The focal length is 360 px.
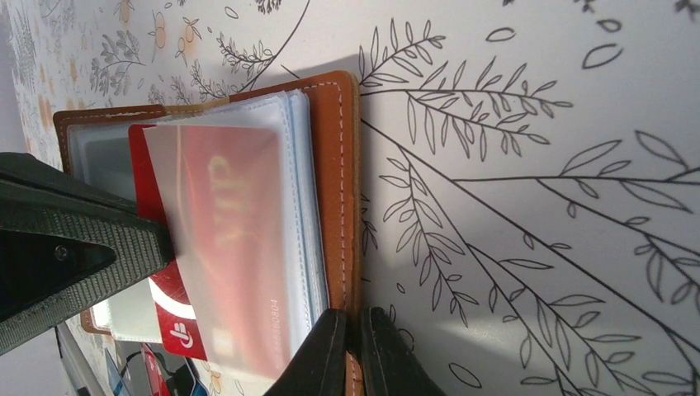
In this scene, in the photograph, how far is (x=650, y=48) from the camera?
5.1cm

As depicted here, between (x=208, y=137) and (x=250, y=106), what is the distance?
0.018 m

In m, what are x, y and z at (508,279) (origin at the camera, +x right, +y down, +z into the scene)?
(0.031, 0.015, 0.070)

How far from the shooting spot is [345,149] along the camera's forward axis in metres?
0.088

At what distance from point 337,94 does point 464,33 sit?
0.032 m

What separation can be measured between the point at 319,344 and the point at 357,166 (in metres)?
0.042

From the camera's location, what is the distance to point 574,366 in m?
0.064

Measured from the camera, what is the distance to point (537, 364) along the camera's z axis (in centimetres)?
6.9

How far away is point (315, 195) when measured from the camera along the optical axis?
94 millimetres

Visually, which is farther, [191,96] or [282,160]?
[191,96]

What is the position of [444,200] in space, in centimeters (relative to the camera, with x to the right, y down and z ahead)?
(2.0, 0.0, 7.7)

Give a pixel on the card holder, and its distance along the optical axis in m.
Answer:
(338,164), 0.089 m

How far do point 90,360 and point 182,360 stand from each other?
0.362m

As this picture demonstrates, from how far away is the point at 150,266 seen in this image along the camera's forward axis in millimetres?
117

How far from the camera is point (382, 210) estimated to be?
0.292 ft

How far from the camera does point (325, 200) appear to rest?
0.306 feet

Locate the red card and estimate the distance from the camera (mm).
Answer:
[177, 323], 129 mm

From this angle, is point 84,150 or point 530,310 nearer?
point 530,310

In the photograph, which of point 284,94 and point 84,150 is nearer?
point 284,94
